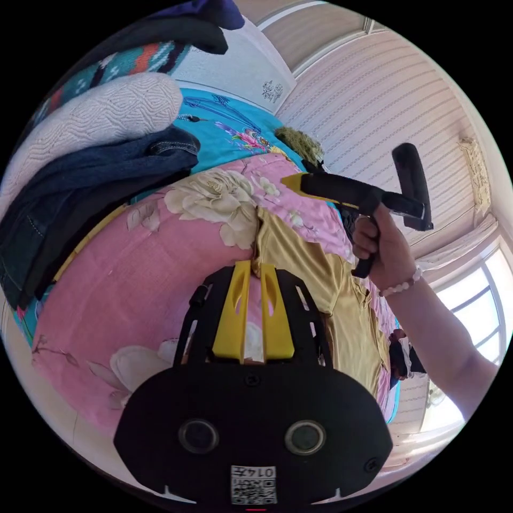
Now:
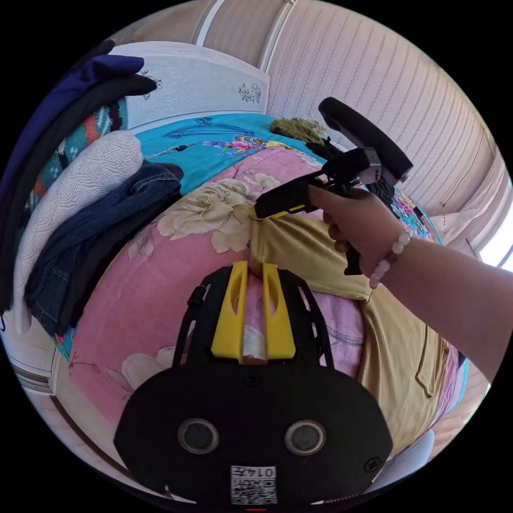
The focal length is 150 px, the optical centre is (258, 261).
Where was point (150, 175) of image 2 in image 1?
[177, 140]
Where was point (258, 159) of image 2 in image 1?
[263, 162]
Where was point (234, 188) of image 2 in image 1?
[241, 184]
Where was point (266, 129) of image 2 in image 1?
[272, 131]
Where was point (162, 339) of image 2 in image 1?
[166, 331]
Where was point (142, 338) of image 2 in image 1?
[142, 328]
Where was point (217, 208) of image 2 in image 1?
[226, 199]
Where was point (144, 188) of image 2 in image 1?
[169, 153]
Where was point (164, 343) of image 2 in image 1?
[168, 336]
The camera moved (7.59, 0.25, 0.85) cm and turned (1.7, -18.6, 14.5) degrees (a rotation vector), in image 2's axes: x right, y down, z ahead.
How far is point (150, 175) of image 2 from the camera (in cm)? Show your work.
Match in image 1: (177, 140)
Lens distortion: too large to triangulate
Estimated depth ≈ 17.8 cm
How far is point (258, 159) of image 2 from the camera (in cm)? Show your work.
Match in image 1: (263, 162)
Lens distortion: too large to triangulate
Estimated depth ≈ 41.7 cm
